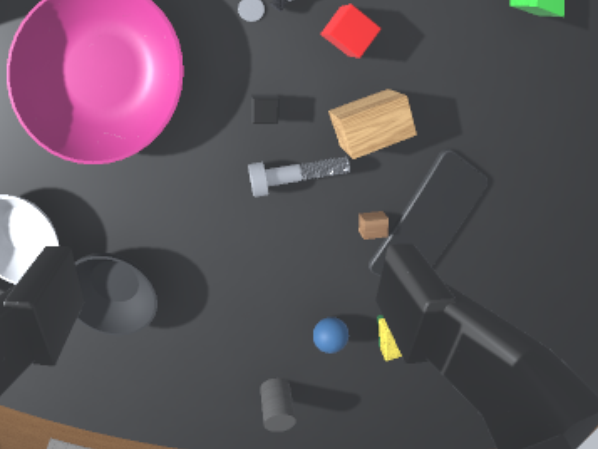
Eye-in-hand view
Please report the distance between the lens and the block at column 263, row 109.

Around 0.314 m

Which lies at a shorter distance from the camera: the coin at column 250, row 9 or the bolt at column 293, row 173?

The coin

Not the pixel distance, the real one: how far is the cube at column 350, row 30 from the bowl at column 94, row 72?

Around 0.221 m

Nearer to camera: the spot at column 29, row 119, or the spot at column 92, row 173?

The spot at column 29, row 119

